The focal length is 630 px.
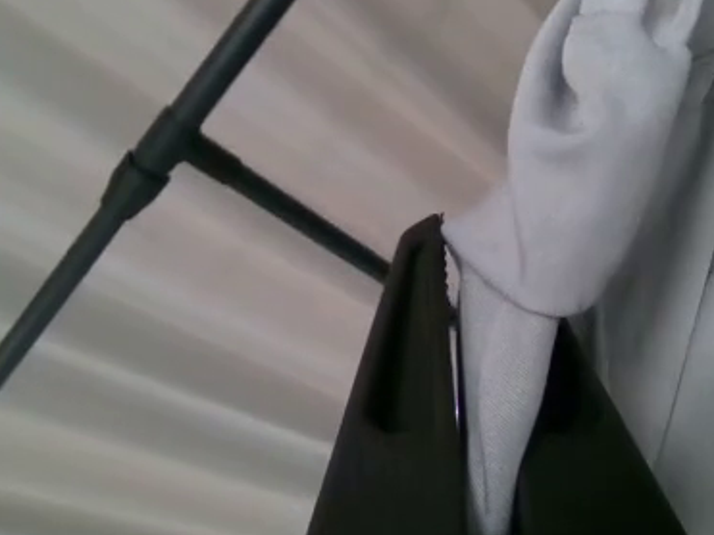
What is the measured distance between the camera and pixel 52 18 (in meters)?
0.931

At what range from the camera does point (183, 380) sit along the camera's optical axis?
131.8cm

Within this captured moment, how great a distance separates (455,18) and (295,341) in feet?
2.395

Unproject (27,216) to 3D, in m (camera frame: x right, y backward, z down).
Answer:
(-0.541, -1.059, -0.085)

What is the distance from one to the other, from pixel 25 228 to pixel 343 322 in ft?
2.054

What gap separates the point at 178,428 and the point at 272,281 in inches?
15.66

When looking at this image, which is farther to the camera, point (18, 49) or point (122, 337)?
point (122, 337)

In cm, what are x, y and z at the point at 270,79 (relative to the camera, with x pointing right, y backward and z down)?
(-14.3, -105.1, -31.8)

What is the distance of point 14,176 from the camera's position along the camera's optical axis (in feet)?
3.361

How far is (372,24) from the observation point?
1053mm

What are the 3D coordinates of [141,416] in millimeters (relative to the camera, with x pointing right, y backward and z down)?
(-445, -1330, 311)

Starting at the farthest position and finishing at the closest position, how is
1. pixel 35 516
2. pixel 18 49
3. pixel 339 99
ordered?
pixel 35 516 → pixel 339 99 → pixel 18 49

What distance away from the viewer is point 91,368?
1.246 metres

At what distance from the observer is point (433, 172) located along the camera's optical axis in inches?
48.24

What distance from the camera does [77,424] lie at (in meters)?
1.295

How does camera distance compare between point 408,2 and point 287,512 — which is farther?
point 287,512

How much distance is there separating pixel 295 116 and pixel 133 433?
2.471 ft

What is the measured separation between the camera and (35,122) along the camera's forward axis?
99.2 cm

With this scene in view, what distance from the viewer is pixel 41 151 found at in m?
1.014

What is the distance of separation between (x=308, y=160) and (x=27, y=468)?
2.812 ft

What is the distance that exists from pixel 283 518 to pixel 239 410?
0.380 meters

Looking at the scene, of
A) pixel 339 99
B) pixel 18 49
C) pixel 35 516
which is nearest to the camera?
pixel 18 49

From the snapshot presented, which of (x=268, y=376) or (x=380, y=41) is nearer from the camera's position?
(x=380, y=41)
